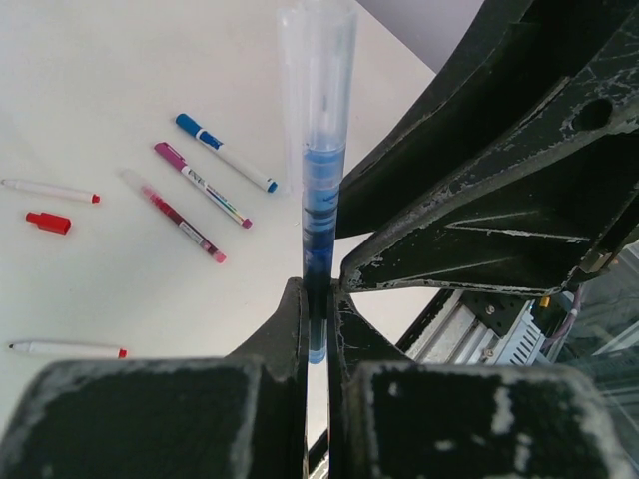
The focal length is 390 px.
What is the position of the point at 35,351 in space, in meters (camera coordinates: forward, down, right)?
(0.315, 0.091, -0.236)

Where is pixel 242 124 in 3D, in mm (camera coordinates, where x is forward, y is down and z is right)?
(501, -150, -104)

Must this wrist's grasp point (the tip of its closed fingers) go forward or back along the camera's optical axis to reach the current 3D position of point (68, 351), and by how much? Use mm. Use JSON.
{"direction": "forward", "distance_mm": 174}

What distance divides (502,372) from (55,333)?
386mm

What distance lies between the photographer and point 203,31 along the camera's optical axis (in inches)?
21.83

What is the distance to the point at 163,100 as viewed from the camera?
0.476m

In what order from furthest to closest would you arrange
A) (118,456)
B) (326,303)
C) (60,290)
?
1. (60,290)
2. (326,303)
3. (118,456)

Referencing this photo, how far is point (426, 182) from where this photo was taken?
139mm

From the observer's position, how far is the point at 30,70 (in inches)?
16.99

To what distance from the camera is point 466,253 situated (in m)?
0.131

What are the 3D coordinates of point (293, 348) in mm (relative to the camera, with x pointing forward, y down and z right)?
(83, 23, -6)

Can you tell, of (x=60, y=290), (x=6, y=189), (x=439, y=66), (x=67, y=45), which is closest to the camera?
(x=60, y=290)

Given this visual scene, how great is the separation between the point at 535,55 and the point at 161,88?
0.470 m

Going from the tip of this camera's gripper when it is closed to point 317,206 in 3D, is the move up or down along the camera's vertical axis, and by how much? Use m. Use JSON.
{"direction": "up", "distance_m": 0.027}

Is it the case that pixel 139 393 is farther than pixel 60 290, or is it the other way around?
pixel 60 290

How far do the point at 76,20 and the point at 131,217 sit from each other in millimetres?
293

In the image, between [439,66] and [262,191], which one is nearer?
[262,191]

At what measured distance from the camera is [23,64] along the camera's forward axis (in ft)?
1.417

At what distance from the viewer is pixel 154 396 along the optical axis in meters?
0.033

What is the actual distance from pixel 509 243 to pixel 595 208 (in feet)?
0.090

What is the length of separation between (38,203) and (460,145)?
39.9cm

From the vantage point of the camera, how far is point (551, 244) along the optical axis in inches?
5.25

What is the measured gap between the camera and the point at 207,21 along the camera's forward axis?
0.567 m

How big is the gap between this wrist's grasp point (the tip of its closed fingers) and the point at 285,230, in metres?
0.305

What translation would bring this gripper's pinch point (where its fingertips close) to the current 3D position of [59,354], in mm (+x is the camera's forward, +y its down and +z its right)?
(171, 77, -217)

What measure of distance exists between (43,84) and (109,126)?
0.279 feet

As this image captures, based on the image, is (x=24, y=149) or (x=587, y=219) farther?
(x=24, y=149)
